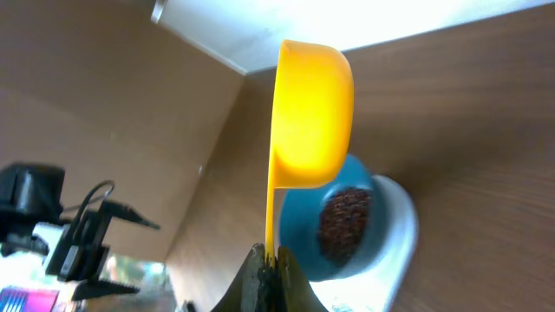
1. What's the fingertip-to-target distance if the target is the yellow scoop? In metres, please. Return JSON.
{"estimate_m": 0.063}
